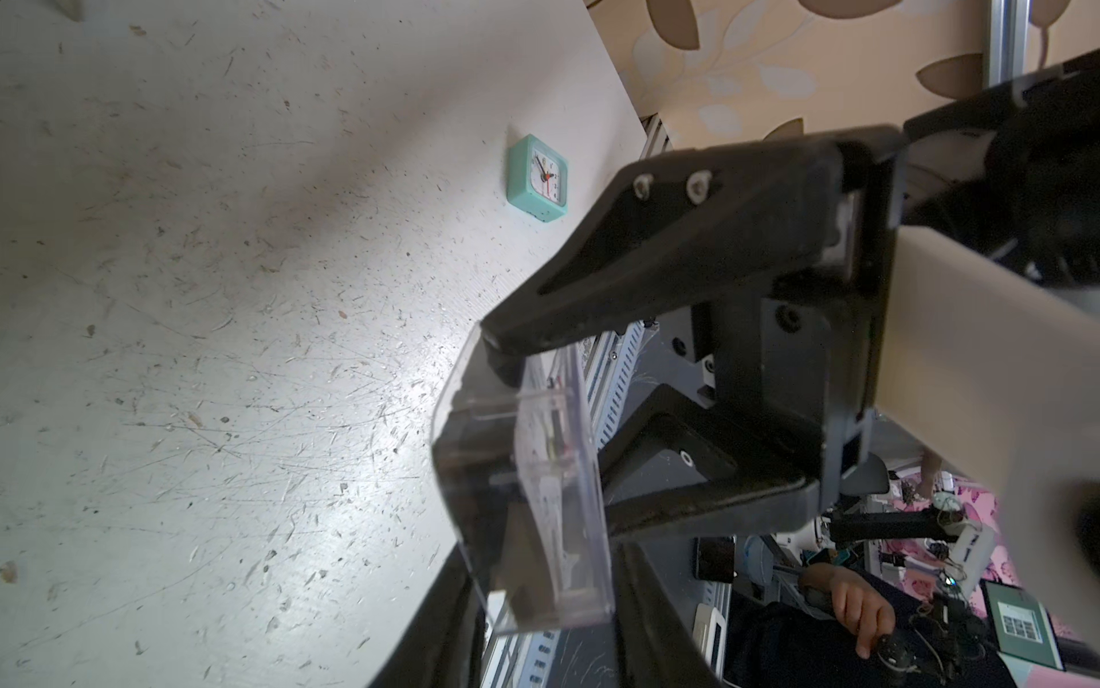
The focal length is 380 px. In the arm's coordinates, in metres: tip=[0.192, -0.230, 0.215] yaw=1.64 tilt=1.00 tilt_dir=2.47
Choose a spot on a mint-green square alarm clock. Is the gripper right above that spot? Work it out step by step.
Mint-green square alarm clock: at (536, 165)
Spot straight below the gripper: (307, 481)
Gap right in the image ≈ 0.160 m
Gap up in the image ≈ 0.266 m
Image right, in the arm's axes = (cos(yaw), sin(yaw)) = (cos(1.64), sin(1.64)) = (-0.069, 0.998)
Image up, in the arm's axes = (-sin(yaw), cos(yaw)) = (-0.998, -0.069)
Move = gap right * image right + gap up * image up = 0.160 * (-0.069, 0.998) + 0.266 * (-0.998, -0.069) = (-0.277, 0.141) m
Goal = tip + move = (0.192, -0.230) + (-0.277, 0.141) = (-0.085, -0.089) m
Distance to move = sqrt((-0.277)^2 + 0.141^2) = 0.311 m
Lined up (within 0.02 m)? 0.311 >= 0.02, so no
